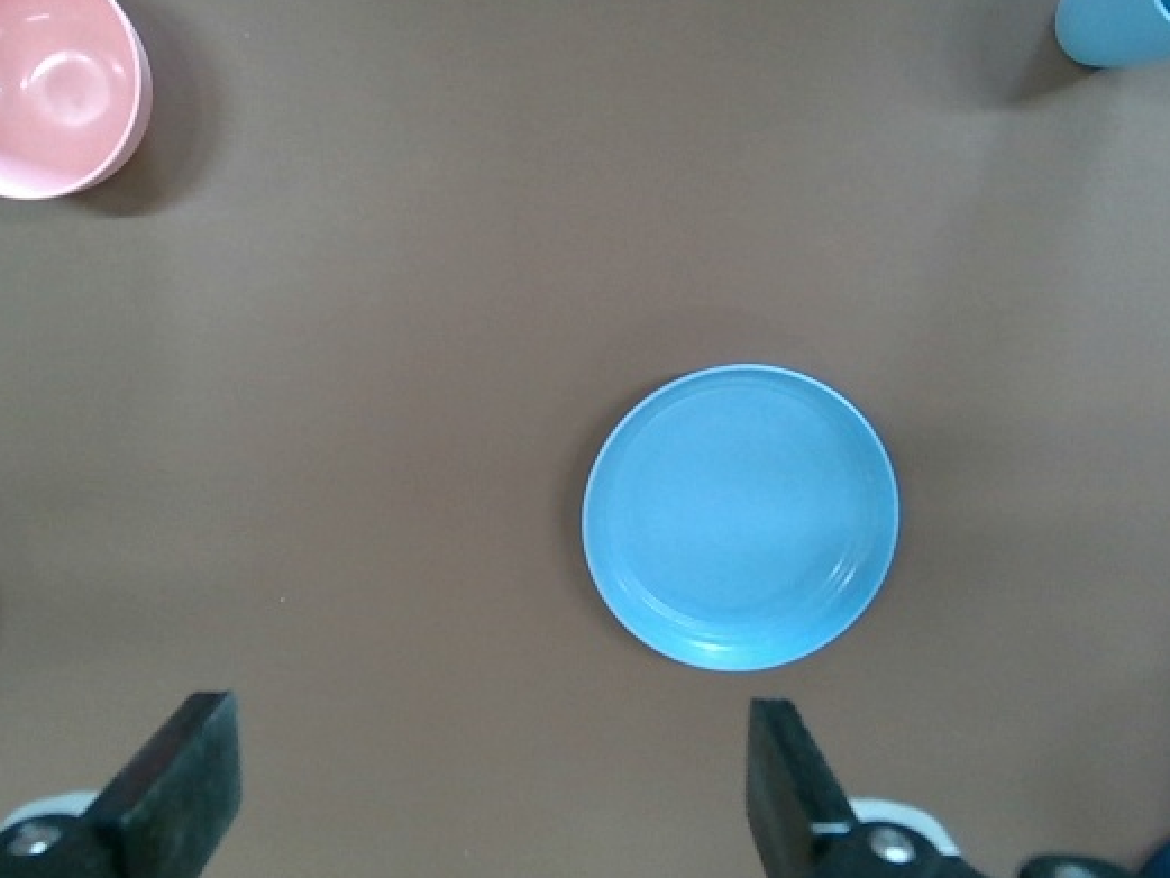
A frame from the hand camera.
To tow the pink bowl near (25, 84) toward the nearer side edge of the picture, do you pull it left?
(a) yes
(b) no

(a) yes

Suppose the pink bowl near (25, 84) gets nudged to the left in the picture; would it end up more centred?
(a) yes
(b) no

(b) no

